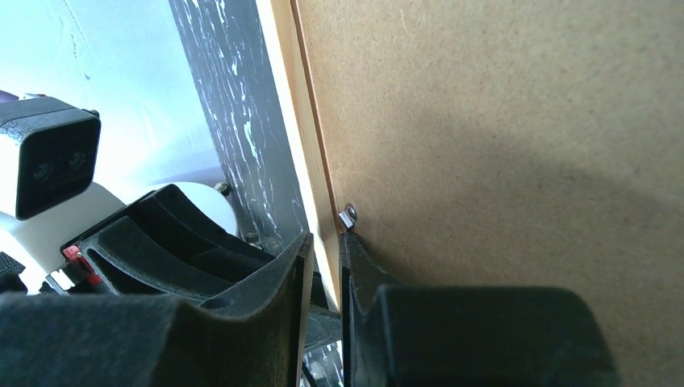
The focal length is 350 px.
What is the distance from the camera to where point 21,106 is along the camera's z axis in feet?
0.479

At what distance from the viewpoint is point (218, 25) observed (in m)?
0.265

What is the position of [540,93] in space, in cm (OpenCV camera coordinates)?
(3.4, -1.8, 6.0)

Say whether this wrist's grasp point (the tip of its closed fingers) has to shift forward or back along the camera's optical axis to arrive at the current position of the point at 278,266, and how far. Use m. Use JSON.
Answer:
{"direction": "back", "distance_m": 0.049}

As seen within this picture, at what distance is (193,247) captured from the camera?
7.09 inches

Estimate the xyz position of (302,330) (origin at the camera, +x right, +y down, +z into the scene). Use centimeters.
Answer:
(-1.4, 4.8, 12.6)

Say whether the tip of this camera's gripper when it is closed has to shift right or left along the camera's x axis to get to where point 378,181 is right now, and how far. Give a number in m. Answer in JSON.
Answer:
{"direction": "right", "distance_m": 0.020}

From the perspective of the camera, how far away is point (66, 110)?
0.514 feet

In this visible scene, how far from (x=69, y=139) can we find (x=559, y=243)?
18.9cm

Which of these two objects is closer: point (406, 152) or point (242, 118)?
point (406, 152)

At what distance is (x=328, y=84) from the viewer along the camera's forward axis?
0.404 ft

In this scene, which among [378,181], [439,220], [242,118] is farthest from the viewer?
[242,118]

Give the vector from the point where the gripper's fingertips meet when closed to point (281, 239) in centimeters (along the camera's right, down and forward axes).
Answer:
(-5.0, 2.2, 18.5)

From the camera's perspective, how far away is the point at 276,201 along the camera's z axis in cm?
29.7

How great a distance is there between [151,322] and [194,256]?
155 mm

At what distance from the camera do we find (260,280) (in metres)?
0.090

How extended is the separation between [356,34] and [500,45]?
0.157 feet

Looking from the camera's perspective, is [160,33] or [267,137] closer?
[267,137]

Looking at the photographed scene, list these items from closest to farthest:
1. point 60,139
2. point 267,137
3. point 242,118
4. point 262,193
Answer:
point 60,139 < point 267,137 < point 242,118 < point 262,193

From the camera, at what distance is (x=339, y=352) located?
0.290 meters

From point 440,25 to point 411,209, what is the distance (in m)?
0.052

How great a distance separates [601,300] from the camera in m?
0.065

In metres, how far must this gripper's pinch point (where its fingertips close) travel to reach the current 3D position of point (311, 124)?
0.048

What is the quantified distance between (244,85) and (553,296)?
0.260 metres

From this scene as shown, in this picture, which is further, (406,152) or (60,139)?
(60,139)

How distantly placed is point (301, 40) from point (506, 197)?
0.092 meters

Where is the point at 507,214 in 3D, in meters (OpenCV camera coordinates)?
(0.036, 0.004, 0.076)
